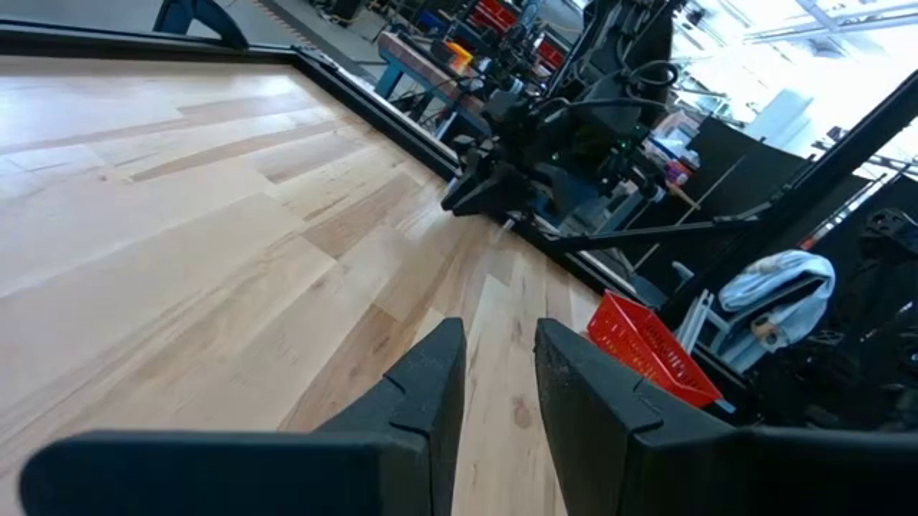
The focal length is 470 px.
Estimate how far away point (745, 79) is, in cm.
450.1
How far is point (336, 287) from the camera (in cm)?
36.0
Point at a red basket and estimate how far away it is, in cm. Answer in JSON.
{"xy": [626, 330], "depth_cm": 55.9}
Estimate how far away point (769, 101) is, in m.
4.331
